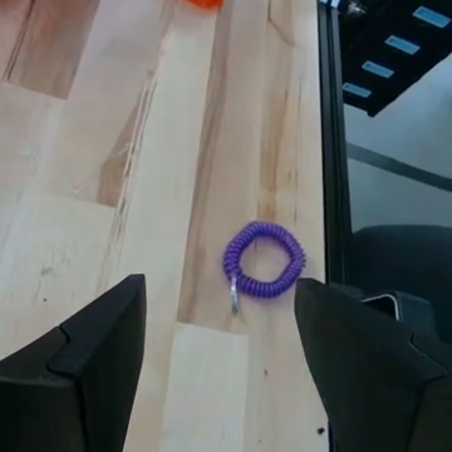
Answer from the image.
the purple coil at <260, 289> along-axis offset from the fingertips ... 4.4 inches.
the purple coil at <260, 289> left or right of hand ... Right.
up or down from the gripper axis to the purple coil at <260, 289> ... Down.
